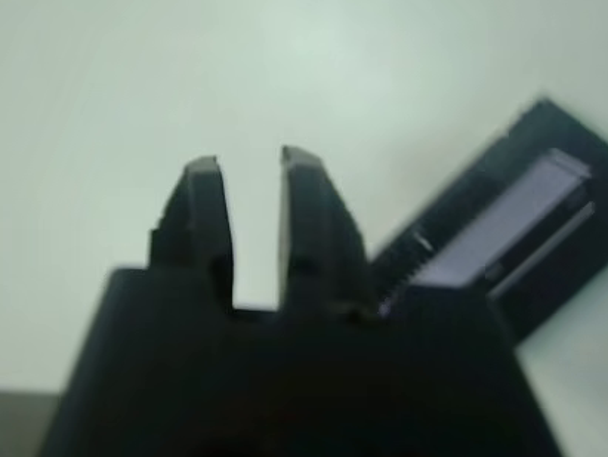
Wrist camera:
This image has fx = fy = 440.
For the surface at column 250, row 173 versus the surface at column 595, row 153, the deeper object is the surface at column 250, row 173.
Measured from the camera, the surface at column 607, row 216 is 15.7 cm away.
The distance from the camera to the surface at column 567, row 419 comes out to 17.2 cm.
